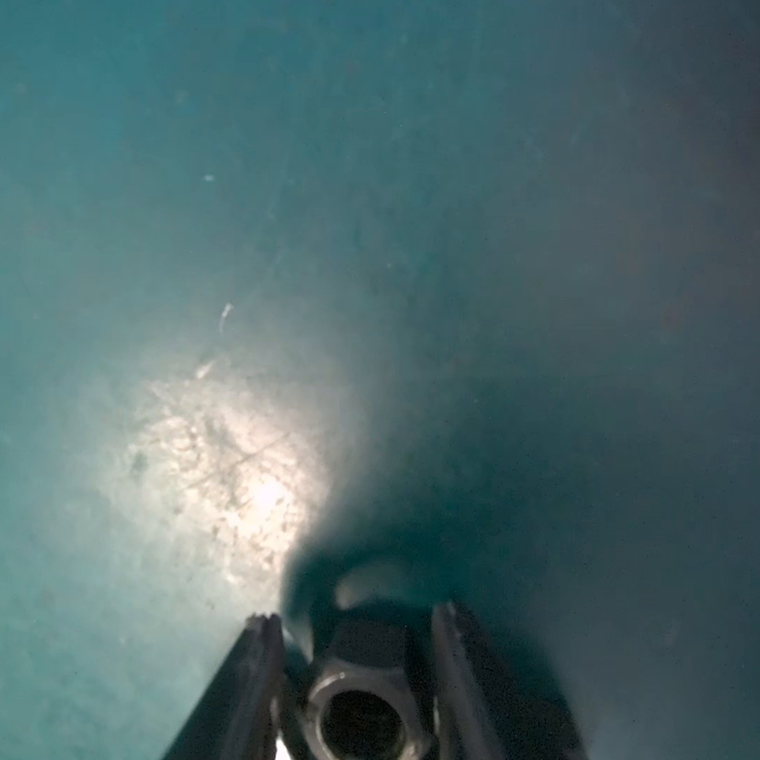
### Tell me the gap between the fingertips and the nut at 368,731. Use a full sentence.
The distance separating the nut at 368,731 from the fingertips is 12 millimetres.

